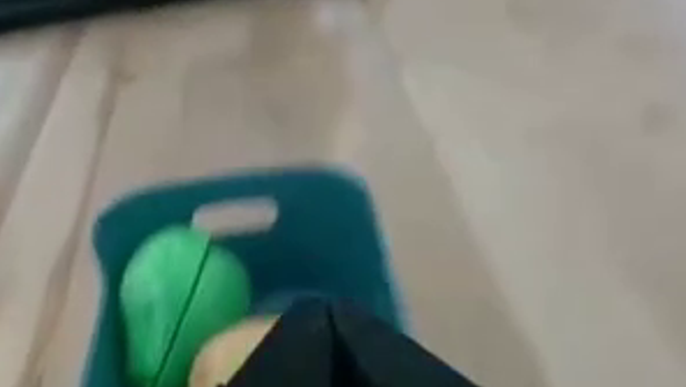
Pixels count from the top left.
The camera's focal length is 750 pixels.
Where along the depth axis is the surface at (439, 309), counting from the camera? About 30.5 centimetres.
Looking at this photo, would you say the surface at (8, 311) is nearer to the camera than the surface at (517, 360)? No.
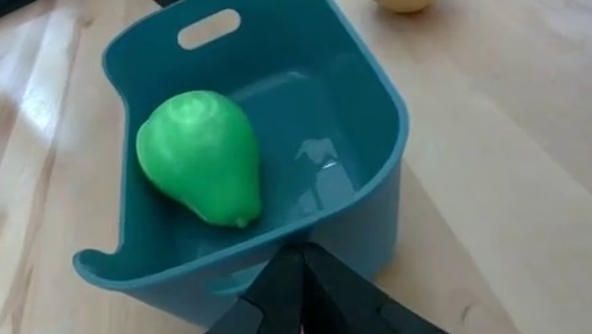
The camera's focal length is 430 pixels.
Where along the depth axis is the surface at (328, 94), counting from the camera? About 21.4 centimetres.
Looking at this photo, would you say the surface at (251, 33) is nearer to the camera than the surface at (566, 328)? No.
